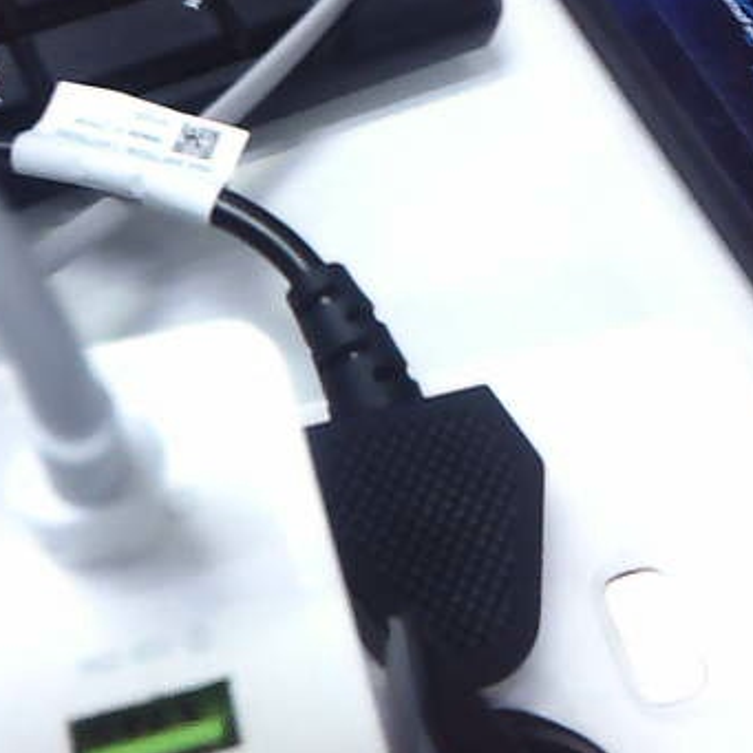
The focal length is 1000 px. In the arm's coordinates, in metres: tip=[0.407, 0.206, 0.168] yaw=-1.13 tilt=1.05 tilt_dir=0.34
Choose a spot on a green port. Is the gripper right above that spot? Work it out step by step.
Green port: pixel (186, 725)
Where the gripper would land: (170, 627)
Offset right in the image ≈ 0.000 m
Offset up in the image ≈ -0.009 m
Image right, in the arm's axes = (cos(yaw), sin(yaw)) = (cos(-1.13), sin(-1.13)) = (0.427, -0.904)
Image up, in the arm's axes = (-sin(yaw), cos(yaw)) = (0.904, 0.427)
Move = offset right × image right + offset up × image up = 0.000 × (0.427, -0.904) + (-0.009) × (0.904, 0.427) = (-0.008, -0.004) m
Goal = tip + move = (0.407, 0.206) + (-0.008, -0.004) = (0.399, 0.202) m
Distance to move = √((-0.008)² + (-0.004)²) = 0.009 m
Lined up (within 0.02 m)? 0.009 < 0.02, so yes
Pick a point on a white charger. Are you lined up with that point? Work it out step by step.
White charger: pixel (199, 648)
Where the gripper would land: (170, 627)
Offset right in the image ≈ 0.001 m
Offset up in the image ≈ -0.004 m
Image right, in the arm's axes = (cos(yaw), sin(yaw)) = (cos(-1.13), sin(-1.13)) = (0.427, -0.904)
Image up, in the arm's axes = (-sin(yaw), cos(yaw)) = (0.904, 0.427)
Move = offset right × image right + offset up × image up = 0.001 × (0.427, -0.904) + (-0.004) × (0.904, 0.427) = (-0.003, -0.003) m
Goal = tip + move = (0.407, 0.206) + (-0.003, -0.003) = (0.404, 0.203) m
Distance to move = √((-0.003)² + (-0.003)²) = 0.004 m
Lined up (within 0.02 m)? 0.004 < 0.02, so yes
